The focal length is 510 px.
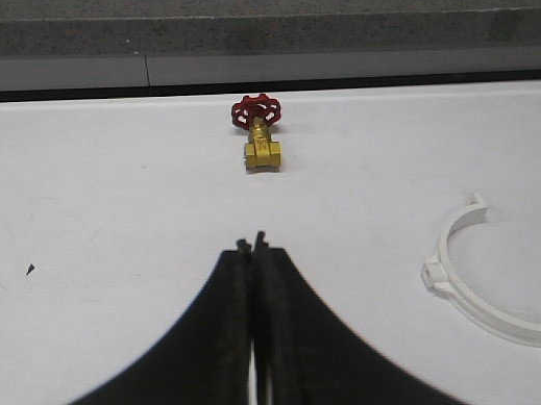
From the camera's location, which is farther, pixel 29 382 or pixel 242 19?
pixel 242 19

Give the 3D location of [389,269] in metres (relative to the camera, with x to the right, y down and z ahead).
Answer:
(0.095, 0.053, 0.422)

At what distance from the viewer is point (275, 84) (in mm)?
593

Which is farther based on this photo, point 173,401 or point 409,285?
point 409,285

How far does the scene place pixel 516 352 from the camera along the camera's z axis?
376 mm

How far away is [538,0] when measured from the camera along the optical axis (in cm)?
55.7

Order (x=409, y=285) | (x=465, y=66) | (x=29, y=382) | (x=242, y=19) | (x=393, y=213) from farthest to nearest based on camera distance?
(x=465, y=66)
(x=242, y=19)
(x=393, y=213)
(x=409, y=285)
(x=29, y=382)

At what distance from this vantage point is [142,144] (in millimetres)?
516

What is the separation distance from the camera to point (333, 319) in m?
0.09

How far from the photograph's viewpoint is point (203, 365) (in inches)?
2.85

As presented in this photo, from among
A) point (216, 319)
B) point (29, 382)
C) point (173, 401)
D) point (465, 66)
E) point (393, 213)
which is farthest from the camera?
point (465, 66)

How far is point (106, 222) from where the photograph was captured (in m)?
0.44

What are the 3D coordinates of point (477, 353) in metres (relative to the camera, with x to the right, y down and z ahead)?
(0.144, 0.105, 0.375)

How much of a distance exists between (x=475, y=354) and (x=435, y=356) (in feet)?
0.10

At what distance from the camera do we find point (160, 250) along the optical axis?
424 mm

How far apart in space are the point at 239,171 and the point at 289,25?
16.4 cm

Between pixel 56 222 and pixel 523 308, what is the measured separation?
0.38 meters

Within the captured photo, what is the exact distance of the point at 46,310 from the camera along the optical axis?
0.38 m

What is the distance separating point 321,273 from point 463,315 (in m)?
0.11

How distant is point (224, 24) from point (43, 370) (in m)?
0.35

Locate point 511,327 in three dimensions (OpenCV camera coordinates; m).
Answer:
(0.169, 0.087, 0.377)

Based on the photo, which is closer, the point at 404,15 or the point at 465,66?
the point at 404,15

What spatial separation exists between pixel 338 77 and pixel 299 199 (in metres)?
0.20
